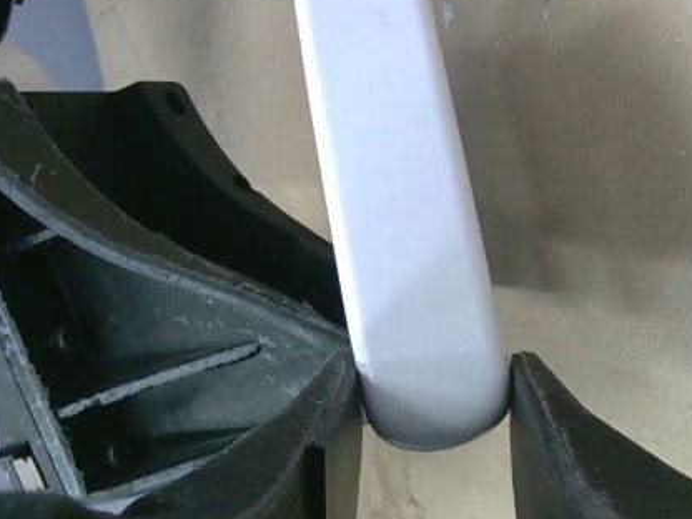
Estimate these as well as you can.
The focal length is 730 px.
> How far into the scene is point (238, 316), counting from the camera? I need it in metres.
That's 0.163 m.
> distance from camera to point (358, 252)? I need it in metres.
Looks like 0.135 m.
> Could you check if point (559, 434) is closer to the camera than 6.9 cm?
No
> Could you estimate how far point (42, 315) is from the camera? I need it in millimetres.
175 mm.
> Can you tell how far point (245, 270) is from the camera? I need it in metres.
I'd estimate 0.208 m.
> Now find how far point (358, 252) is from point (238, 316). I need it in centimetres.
Around 4.0 cm.
